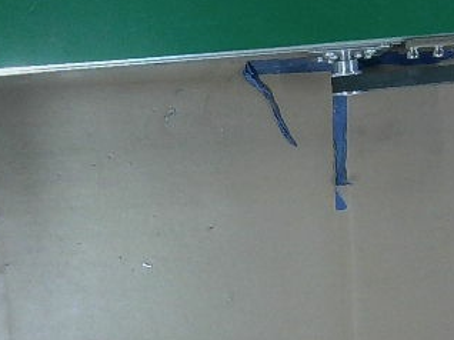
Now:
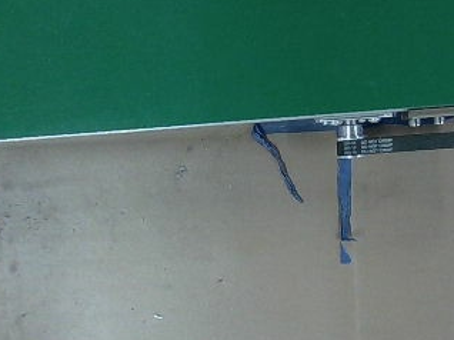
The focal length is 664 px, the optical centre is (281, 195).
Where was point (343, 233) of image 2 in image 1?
[338, 178]
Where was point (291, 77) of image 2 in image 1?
[284, 5]
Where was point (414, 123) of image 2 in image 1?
[412, 55]
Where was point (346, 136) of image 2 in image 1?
[341, 72]
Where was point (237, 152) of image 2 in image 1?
[228, 94]
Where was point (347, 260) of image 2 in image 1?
[343, 207]
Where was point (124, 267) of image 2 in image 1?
[111, 214]
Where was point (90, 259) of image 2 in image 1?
[76, 205]
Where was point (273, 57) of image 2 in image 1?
out of view
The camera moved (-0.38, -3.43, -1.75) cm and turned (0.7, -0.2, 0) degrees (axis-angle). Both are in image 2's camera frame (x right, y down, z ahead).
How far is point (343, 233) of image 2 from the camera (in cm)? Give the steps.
Match in image 1: (338, 178)
Lens distortion: small
Without the rotation = (338, 178) rotated by (-0.7, 0.2, 0) degrees = (340, 186)
Disparity in y = 186 − 233 = -47 px
Pixels from centre = 186 − 195 = -9 px
Depth = (focal length × move down − pixels from centre × move ahead) / disparity = (664 × (-3.43) − (-9) × (-1.75)) / (-47) = (-2277.52 − 15.75) / (-47) = -2293.27 / (-47) = 48.8 cm
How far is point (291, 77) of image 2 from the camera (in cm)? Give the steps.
Match in image 1: (284, 5)
Lens distortion: small
Without the rotation = (284, 5) rotated by (-0.7, 0.2, 0) degrees = (286, 14)
Disparity in y = 14 − 77 = -63 px
Pixels from centre = 14 − 195 = -181 px
Depth = (focal length × move down − pixels from centre × move ahead) / disparity = (664 × (-3.43) − (-181) × (-1.75)) / (-63) = (-2277.52 − 316.75) / (-63) = -2594.27 / (-63) = 41.2 cm
